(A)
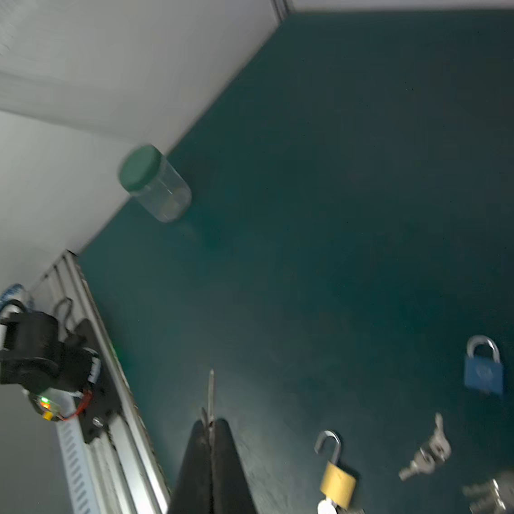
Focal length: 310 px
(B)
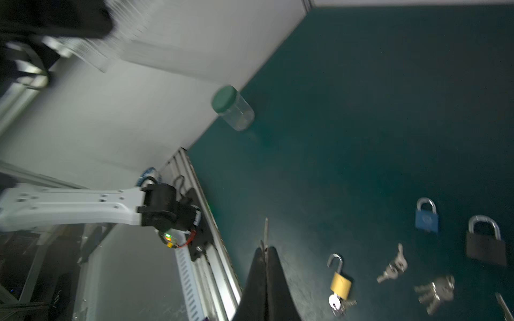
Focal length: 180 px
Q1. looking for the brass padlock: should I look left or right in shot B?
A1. Right

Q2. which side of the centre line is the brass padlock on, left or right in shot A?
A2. Right

